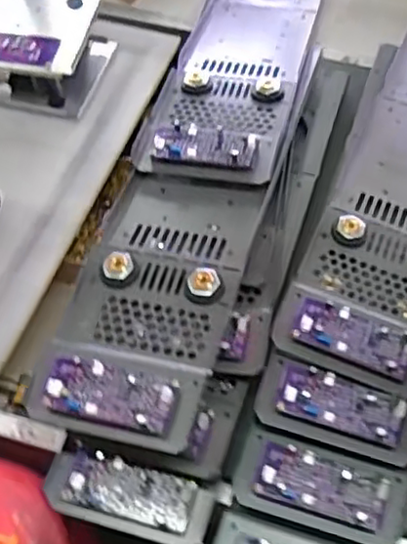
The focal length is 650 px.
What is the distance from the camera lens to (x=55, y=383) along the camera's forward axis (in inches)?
22.40

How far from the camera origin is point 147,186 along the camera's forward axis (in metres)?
0.723

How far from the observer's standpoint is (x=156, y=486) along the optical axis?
1.910ft

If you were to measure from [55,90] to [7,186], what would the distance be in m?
0.152

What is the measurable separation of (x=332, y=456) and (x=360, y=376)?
0.078m

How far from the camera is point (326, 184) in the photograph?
755mm

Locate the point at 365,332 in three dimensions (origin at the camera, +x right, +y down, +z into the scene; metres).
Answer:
(0.154, 0.058, 0.606)

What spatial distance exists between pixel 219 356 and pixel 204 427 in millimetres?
68

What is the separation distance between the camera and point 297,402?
57.5cm

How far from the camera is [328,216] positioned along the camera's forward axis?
70.3 cm

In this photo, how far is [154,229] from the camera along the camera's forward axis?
68.5 cm

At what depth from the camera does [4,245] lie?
0.819 meters

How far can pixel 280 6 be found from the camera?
38.58 inches

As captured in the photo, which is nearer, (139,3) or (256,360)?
(256,360)

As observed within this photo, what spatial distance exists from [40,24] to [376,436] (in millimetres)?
737

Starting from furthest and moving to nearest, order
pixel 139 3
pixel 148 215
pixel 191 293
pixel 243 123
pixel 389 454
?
pixel 139 3
pixel 243 123
pixel 148 215
pixel 191 293
pixel 389 454

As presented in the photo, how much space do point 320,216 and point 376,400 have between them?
0.735 feet

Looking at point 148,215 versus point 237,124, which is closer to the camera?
point 148,215

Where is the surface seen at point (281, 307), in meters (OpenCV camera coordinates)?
(0.077, 0.035, 0.637)

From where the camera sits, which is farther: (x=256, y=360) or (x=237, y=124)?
(x=237, y=124)

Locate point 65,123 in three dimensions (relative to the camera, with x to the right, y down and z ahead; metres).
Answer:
(-0.181, -0.196, 0.907)

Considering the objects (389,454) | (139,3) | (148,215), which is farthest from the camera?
(139,3)

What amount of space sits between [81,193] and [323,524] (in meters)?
0.512
